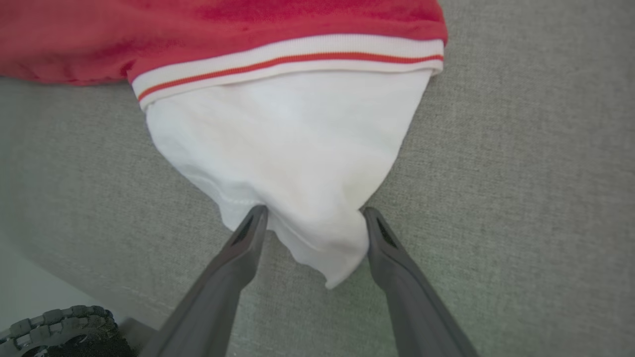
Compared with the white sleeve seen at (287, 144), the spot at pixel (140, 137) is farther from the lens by 0.042 m.
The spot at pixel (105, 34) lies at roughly 0.133 m from the camera.
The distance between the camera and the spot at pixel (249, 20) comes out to 0.123 m.
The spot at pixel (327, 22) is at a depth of 0.114 m.
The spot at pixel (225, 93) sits 0.125 m from the camera.
